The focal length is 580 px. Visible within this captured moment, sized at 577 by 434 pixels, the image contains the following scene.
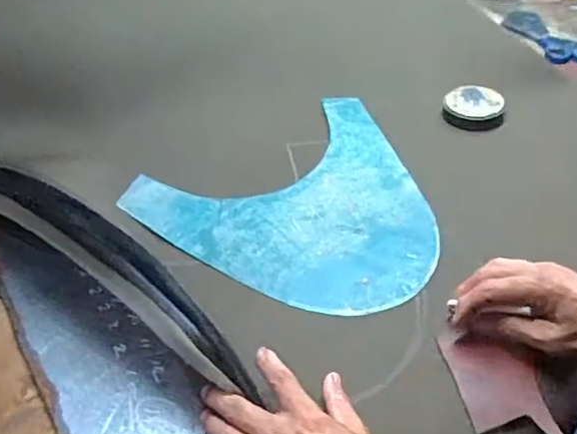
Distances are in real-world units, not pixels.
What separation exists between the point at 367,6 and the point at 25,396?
2.577 ft

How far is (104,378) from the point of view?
51.6 centimetres

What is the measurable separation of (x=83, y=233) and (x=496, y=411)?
1.241 ft

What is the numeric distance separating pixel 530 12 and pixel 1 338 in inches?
39.13

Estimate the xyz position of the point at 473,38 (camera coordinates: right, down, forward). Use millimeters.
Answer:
(305, -294, 945)

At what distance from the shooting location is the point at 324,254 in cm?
59.8

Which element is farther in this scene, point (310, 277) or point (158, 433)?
point (310, 277)

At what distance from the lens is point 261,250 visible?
0.60 meters

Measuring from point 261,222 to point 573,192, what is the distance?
0.48 m

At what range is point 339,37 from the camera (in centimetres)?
102.0

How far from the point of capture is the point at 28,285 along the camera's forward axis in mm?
601

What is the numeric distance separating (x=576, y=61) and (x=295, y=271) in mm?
619

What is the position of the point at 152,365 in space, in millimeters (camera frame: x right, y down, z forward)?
(-123, 134, 524)

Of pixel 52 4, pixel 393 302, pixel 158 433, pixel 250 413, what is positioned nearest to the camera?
pixel 250 413

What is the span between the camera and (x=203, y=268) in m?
0.60

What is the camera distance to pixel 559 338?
1.424ft

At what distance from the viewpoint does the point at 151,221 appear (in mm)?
646

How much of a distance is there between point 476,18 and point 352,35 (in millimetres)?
211

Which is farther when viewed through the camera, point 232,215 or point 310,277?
point 232,215

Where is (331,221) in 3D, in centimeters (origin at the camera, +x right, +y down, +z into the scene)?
(4.7, 0.4, 63.1)

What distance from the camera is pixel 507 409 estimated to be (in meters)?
0.44

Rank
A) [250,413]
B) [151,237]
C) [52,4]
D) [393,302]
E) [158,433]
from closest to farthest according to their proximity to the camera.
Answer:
[250,413]
[158,433]
[393,302]
[151,237]
[52,4]

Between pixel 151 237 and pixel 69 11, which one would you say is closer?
pixel 151 237
